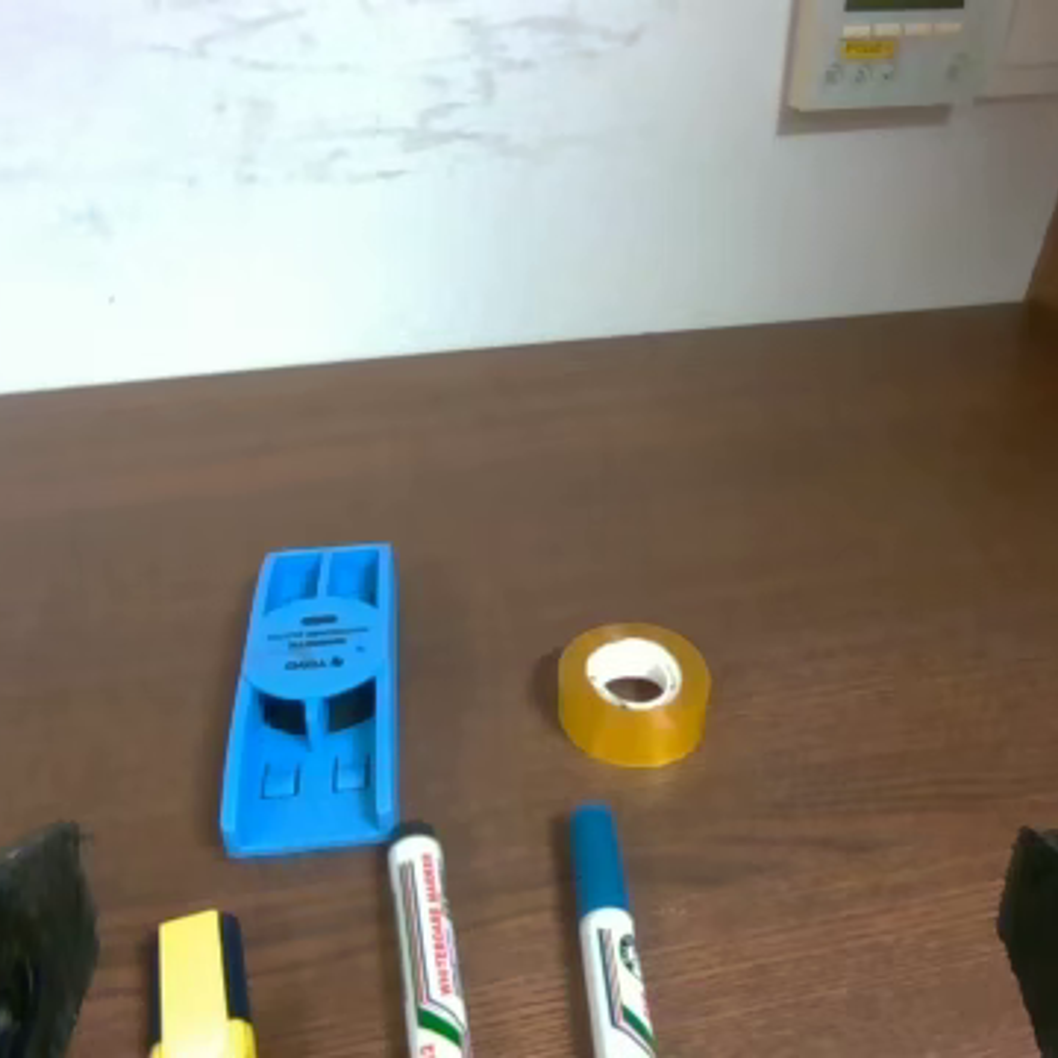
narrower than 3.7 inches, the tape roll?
Yep
